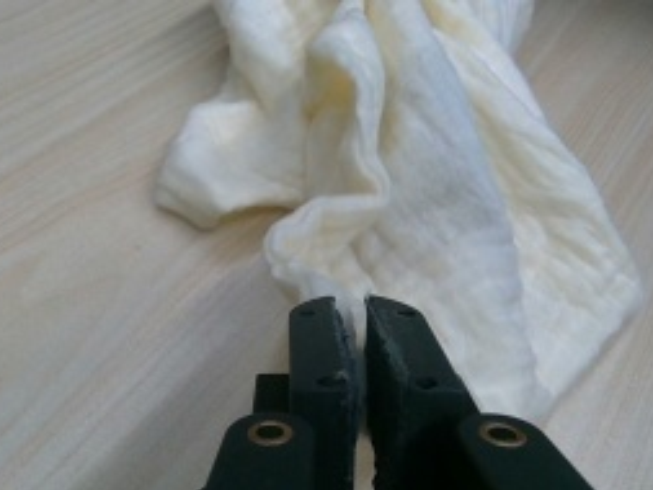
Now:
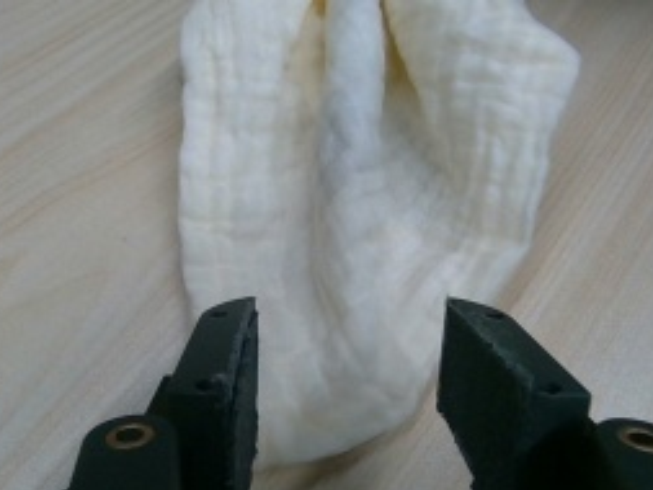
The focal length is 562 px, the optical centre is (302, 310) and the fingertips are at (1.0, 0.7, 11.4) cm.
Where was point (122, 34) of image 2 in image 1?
[137, 59]
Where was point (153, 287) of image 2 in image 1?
[163, 291]
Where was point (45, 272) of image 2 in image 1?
[64, 273]
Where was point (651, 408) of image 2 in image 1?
[595, 415]
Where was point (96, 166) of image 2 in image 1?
[112, 179]
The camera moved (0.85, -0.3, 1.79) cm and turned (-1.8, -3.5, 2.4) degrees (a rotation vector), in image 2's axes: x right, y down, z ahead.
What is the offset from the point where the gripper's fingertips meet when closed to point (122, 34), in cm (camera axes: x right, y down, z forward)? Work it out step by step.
In image 1: (137, 59)
Lens distortion: small
With the camera's turn undone = (137, 59) rotated by (1.8, 3.5, -2.4) degrees = (161, 48)
Disparity in x = 161 - 122 = 39 px
Pixels from centre = 161 - 302 = -141 px
Depth = (focal length · move right - pixels from centre · move ahead) / disparity = (562 · 0.85 - (-141) · 1.79) / 39 = (477.7 - (-252.39)) / 39 = 730.09 / 39 = 18.7 cm
Right of the camera = (x - centre x) · depth / focal length = (122 - 302) · 18.7 / 562 = -6.0 cm
Down from the camera = (y - centre y) · depth / focal length = (34 - 310) · 18.7 / 562 = -9.2 cm
From the fingertips = (right, down, depth) - fingertips = (-6.0, -9.2, 18.7) - (1.0, 0.7, 11.4) = (-7.0, -9.9, 7.3) cm
Between the fingers? no
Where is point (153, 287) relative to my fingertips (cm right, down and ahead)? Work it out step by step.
In image 1: (163, 291)
Lens distortion: small
With the camera's turn undone = (163, 291) rotated by (1.8, 3.5, -2.4) degrees = (198, 279)
Disparity in x = 198 - 153 = 45 px
Pixels from centre = 198 - 302 = -104 px
Depth = (focal length · move right - pixels from centre · move ahead) / disparity = (562 · 0.85 - (-104) · 1.79) / 45 = (477.7 - (-186.16)) / 45 = 663.86 / 45 = 14.8 cm
Right of the camera = (x - centre x) · depth / focal length = (153 - 302) · 14.8 / 562 = -3.9 cm
Down from the camera = (y - centre y) · depth / focal length = (287 - 310) · 14.8 / 562 = -0.6 cm
From the fingertips = (right, down, depth) - fingertips = (-3.9, -0.6, 14.8) - (1.0, 0.7, 11.4) = (-4.9, -1.3, 3.4) cm
Between the fingers? no
